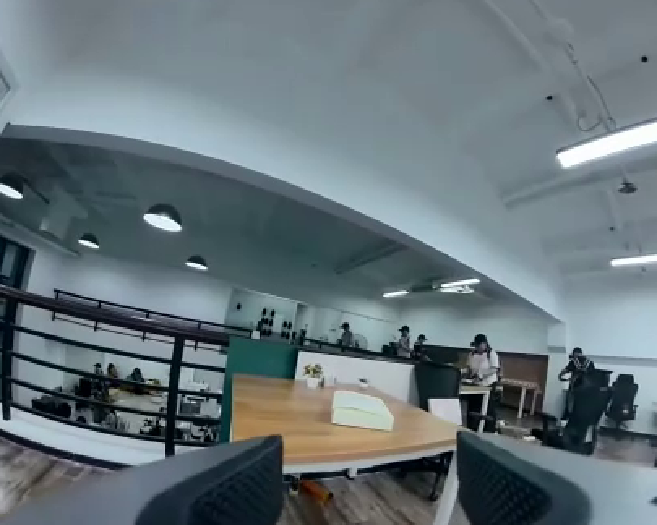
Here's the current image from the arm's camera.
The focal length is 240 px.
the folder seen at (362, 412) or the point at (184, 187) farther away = The point at (184, 187)
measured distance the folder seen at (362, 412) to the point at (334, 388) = 0.69 meters
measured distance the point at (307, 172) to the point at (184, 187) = 4.13 meters
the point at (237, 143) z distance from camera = 1.80 meters
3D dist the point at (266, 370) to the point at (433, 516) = 1.49 meters
